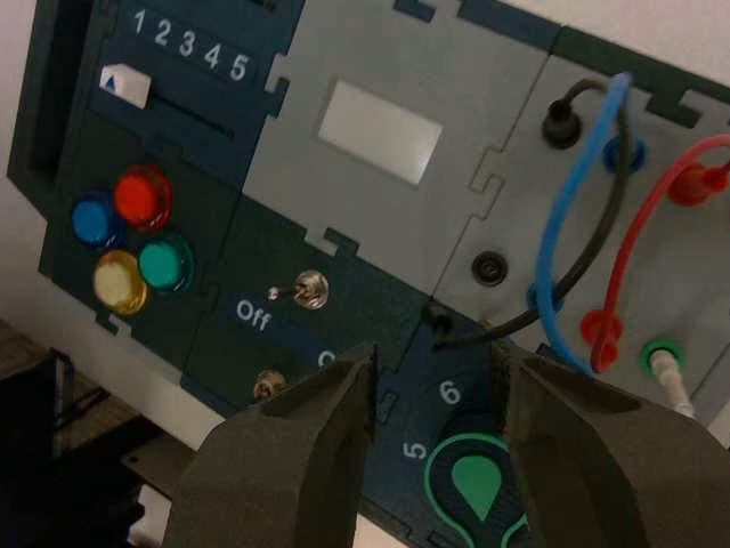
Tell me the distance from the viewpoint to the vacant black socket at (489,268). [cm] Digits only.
18.5

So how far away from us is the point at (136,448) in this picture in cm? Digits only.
56.2

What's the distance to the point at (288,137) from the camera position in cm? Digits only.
21.3

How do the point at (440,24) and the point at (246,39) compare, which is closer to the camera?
point at (440,24)

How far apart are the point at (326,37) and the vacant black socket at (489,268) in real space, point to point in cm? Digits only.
11.5

